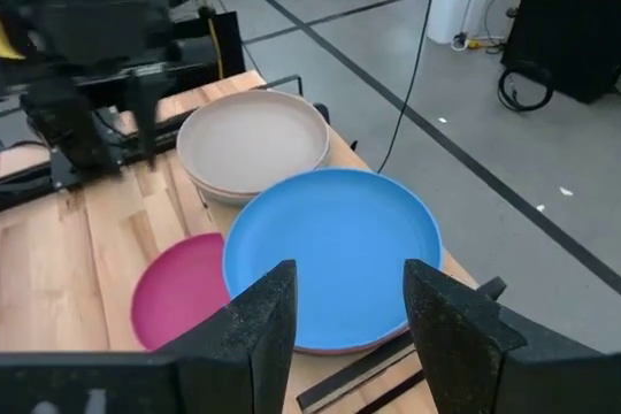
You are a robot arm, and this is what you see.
[request] Is the round cream-white plate at (254, 140) left or right of the gripper, and by how much?
(a) 3.9 in left
(b) 3.9 in right
[reply] (a) 3.9 in left
[request] how far away is the round cream-white plate at (254, 140) from the camera in this shot
(a) 20.3 in
(b) 34.5 in
(c) 58.7 in
[reply] (a) 20.3 in
